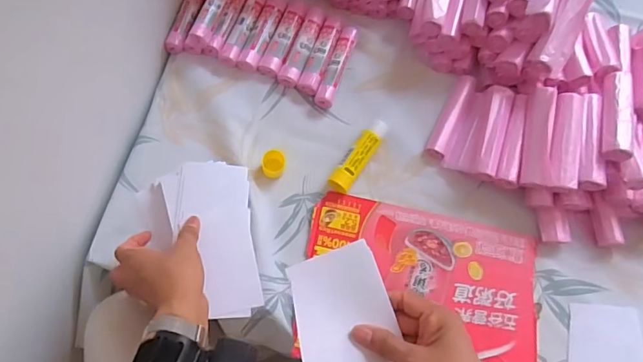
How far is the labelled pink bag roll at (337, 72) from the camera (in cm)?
64.6
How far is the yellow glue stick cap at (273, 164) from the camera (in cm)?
59.6
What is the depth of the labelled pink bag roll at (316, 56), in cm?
65.6
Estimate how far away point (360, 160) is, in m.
0.59
